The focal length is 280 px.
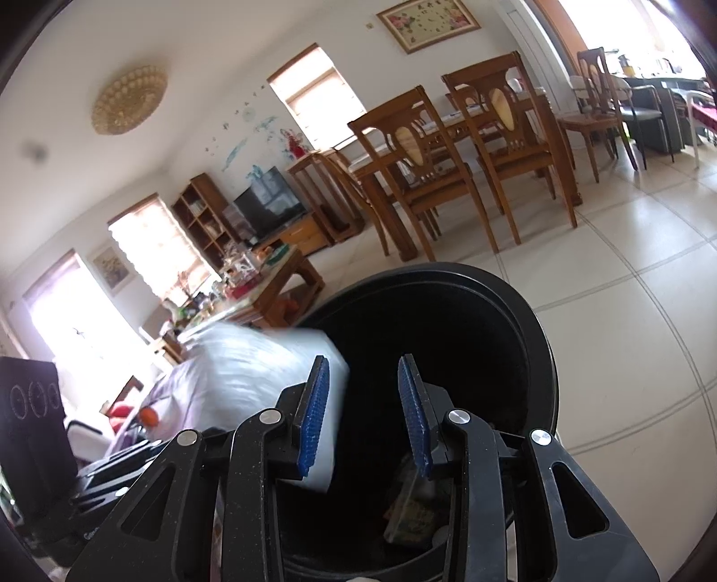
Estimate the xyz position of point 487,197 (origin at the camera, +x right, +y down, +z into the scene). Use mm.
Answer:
(1129, -900, 2151)

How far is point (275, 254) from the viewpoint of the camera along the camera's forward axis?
2.272 meters

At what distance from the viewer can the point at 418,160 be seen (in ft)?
4.430

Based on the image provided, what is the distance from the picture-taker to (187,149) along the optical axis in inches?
136.68

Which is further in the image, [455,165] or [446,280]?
[455,165]

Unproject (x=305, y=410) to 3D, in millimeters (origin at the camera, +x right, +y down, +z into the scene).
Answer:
(-17, 35, 83)

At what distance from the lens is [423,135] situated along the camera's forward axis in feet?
4.069

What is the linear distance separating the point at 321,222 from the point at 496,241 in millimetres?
2269

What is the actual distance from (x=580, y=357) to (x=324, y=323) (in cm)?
100.4

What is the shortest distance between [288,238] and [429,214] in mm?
2103

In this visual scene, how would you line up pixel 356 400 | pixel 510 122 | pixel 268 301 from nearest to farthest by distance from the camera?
pixel 356 400, pixel 510 122, pixel 268 301

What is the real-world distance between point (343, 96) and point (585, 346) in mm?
3536

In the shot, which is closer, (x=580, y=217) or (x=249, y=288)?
(x=580, y=217)

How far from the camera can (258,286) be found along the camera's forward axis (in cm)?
200.4

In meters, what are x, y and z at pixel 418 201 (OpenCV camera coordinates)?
(0.346, -0.577, 1.534)

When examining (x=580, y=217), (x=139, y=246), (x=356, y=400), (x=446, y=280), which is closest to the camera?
(x=446, y=280)

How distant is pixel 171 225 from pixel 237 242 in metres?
1.326

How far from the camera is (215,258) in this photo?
14.253 feet

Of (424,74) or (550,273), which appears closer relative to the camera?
(550,273)

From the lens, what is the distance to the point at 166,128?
8.607 feet

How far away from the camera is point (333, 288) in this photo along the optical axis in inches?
95.60

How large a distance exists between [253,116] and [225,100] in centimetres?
60.0

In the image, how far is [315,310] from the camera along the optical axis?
31.5 centimetres
